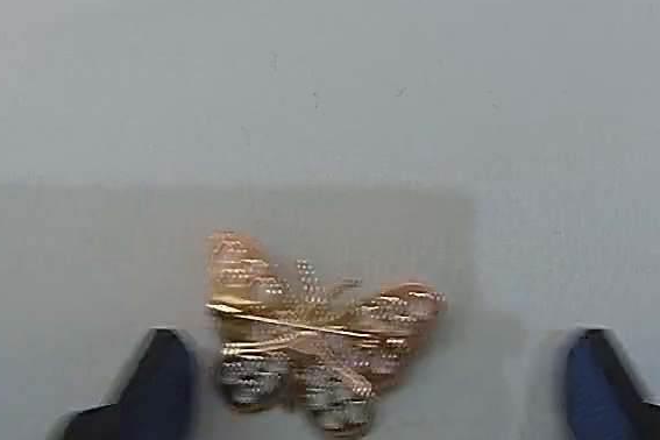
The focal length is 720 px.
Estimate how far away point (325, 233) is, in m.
0.130
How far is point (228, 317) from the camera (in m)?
0.117
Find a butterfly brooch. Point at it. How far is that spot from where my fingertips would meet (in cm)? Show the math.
Where the fingertips would meet: at (378, 361), depth ≈ 12.9 cm
Butterfly brooch: at (326, 350), depth ≈ 11.5 cm
Ahead = object depth - fingertip depth = 11.5 - 12.9 = -1.4 cm
Right of the fingertips ≈ -0.9 cm
Down from the fingertips ≈ -0.6 cm
Total distance = √(ahead² + right² + down²) = √((-1.4)² + (-0.9)² + (-0.6)²) = 1.8 cm
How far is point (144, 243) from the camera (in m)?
0.129
